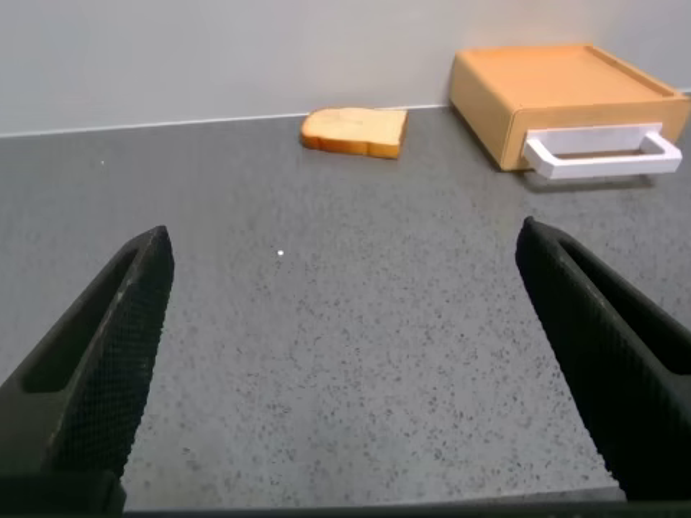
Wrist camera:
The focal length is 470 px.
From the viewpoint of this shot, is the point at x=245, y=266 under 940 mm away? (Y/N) Y.
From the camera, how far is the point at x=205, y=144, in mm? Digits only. 618
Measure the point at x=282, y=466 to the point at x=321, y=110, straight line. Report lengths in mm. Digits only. 500
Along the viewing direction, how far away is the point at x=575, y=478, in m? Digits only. 0.286
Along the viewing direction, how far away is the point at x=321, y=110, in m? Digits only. 0.654
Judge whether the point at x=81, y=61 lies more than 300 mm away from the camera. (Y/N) Y.
